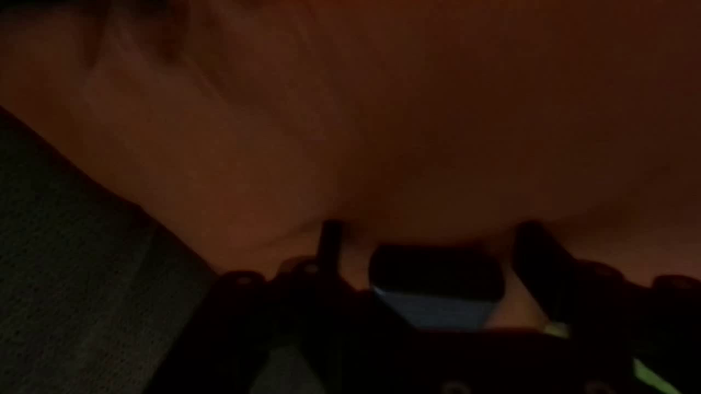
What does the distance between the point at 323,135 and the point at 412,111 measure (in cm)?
3.0

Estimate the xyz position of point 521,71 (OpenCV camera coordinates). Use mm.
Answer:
(46, -35, 110)

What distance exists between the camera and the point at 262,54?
112 millimetres

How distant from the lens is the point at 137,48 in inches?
4.57

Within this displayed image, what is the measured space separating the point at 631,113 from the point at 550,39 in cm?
3.7

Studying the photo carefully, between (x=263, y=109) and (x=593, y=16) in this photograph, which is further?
(x=263, y=109)

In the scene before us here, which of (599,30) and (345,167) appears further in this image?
(345,167)

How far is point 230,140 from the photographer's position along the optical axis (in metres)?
0.137

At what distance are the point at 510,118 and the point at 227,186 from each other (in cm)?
10.2

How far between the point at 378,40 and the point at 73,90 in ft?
0.349

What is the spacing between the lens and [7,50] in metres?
0.128

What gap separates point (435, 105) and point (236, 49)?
0.059 metres

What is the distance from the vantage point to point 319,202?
15.4 cm

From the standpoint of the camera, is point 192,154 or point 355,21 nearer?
point 355,21

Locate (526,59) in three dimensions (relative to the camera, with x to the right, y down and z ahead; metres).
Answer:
(0.046, -0.037, 0.107)

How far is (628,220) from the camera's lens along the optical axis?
0.484 feet

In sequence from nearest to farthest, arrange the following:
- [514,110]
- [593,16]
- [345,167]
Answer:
[593,16], [514,110], [345,167]

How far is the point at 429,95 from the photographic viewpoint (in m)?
0.117

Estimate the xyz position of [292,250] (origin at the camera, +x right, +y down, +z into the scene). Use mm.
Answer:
(-27, 23, 177)

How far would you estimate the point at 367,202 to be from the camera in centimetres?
15.1

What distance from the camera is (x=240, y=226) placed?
0.169 m

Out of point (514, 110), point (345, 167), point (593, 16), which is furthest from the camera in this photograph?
point (345, 167)

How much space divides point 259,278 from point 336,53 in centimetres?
6.6
